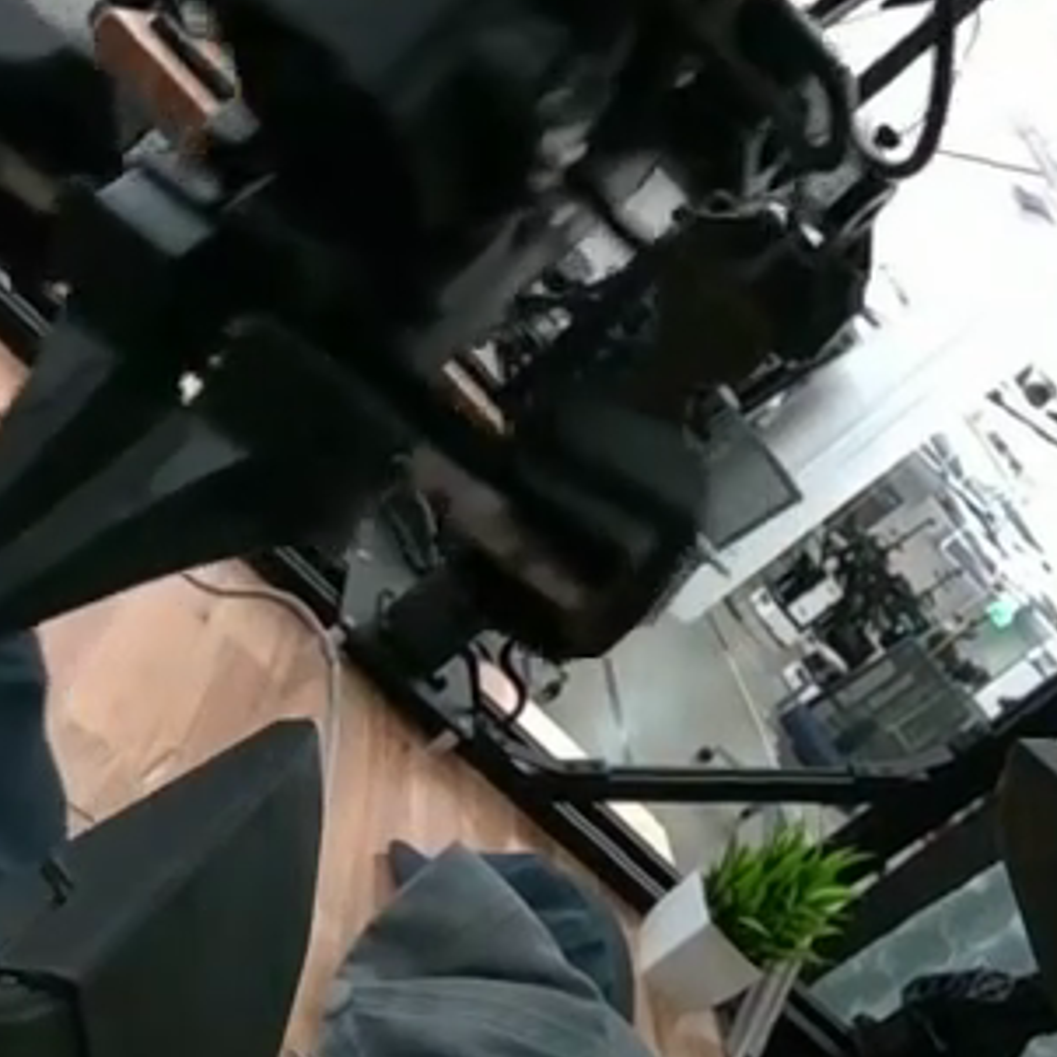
Question: Assess: is the small plant too wide for a finger spread of 23 cm? Answer in JSON.
Answer: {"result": false}

Question: If the camera stays put, does the small plant need to go right or left to end up horizontally centred? Answer in JSON.
Answer: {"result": "left"}

